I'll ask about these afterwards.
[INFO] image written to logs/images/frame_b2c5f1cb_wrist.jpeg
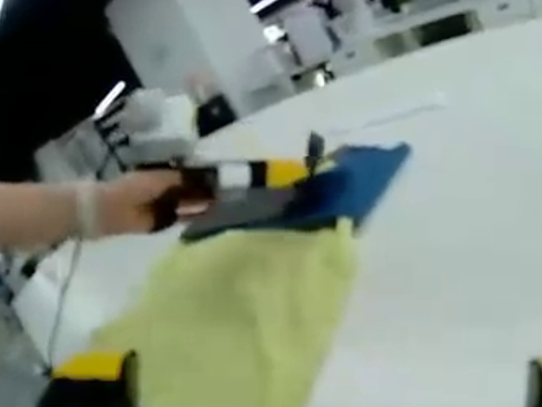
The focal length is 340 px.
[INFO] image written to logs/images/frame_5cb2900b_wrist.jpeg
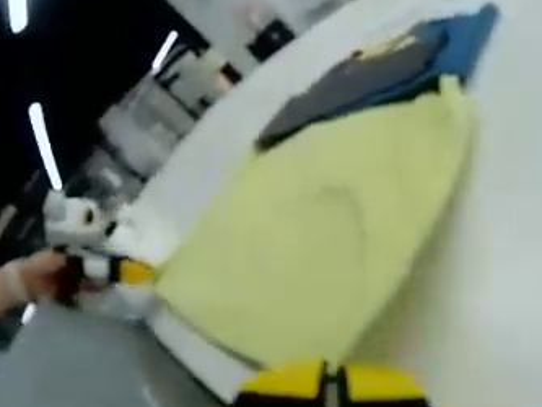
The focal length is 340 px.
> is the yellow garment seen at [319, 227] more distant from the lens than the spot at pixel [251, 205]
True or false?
false
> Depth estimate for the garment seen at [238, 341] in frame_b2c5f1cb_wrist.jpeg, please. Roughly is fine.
Roughly 268 mm from the viewpoint.
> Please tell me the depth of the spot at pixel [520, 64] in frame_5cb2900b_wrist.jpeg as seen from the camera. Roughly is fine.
I'd say 189 mm.
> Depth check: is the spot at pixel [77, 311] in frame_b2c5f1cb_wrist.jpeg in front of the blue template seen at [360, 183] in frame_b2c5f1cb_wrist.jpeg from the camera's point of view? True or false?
false
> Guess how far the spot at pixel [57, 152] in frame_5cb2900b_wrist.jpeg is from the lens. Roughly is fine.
I'd estimate 4802 mm.
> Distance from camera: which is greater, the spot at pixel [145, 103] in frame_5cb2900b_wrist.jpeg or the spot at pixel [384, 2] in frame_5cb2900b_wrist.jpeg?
Farther: the spot at pixel [145, 103] in frame_5cb2900b_wrist.jpeg
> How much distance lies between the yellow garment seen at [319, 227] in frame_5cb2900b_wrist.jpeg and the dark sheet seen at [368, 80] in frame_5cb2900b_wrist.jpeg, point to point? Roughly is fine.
About 221 mm.
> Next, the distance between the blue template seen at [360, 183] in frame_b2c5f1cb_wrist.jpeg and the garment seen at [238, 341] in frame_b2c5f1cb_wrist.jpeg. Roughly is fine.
Somewhere around 221 mm.
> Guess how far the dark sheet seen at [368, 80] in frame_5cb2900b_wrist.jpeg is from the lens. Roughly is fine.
It's roughly 363 mm from the lens.
